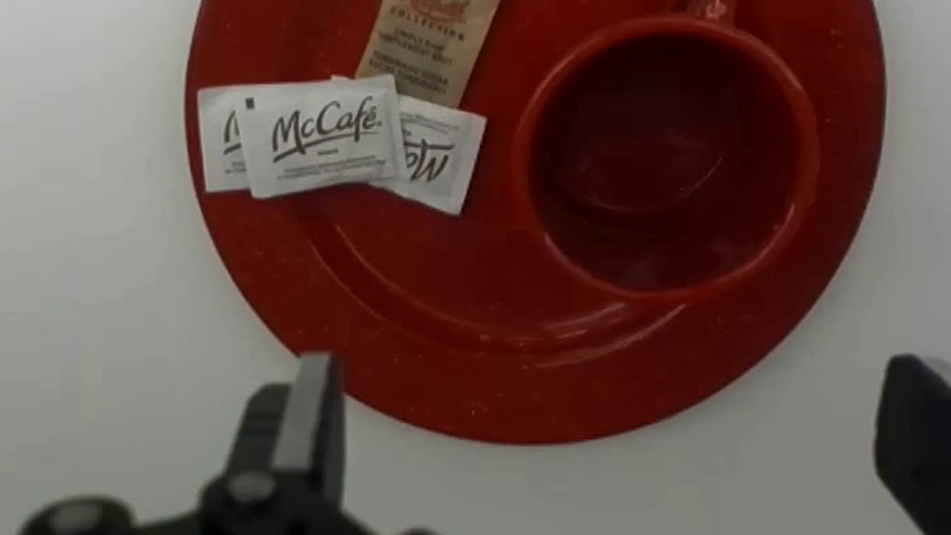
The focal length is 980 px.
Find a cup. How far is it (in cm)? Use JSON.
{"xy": [667, 128], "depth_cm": 37.4}
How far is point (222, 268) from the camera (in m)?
0.430
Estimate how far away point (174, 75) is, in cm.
40.1
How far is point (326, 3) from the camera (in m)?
0.377
